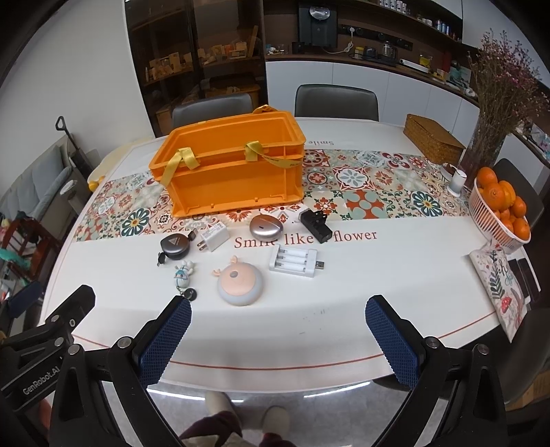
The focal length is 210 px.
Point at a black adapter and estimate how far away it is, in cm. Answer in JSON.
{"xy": [314, 221], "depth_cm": 38.3}
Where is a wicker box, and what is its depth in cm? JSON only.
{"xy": [434, 142], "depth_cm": 52.1}
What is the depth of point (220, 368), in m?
0.254
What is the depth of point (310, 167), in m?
0.535
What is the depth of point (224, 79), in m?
1.298
